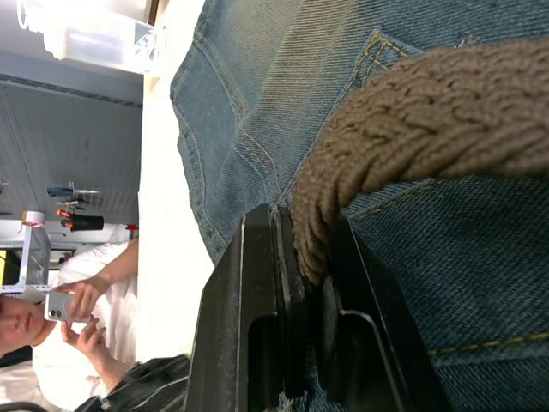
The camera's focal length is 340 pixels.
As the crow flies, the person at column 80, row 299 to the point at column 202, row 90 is 782 mm.
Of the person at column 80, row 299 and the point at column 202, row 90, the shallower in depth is the point at column 202, row 90.
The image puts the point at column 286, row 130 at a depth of 146 mm.
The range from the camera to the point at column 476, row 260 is 80 mm.
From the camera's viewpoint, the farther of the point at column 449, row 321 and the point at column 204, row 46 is the point at column 204, row 46.
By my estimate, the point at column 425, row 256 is 87 mm from the camera.
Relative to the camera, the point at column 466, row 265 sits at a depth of 81 mm.
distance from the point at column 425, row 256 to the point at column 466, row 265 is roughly 10 mm
